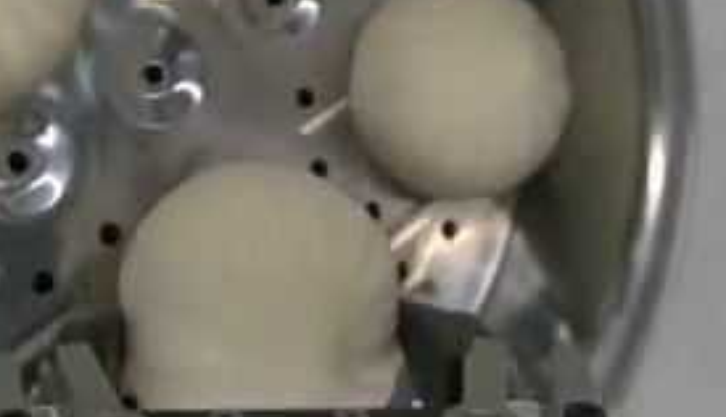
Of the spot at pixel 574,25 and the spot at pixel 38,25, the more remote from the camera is the spot at pixel 574,25.
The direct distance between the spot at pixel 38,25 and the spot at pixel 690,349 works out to 40.4 centimeters.
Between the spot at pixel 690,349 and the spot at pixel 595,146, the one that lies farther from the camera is the spot at pixel 690,349.
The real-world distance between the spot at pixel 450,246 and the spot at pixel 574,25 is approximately 8.3 centimeters.
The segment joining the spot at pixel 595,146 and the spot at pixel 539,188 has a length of 2.6 centimeters.
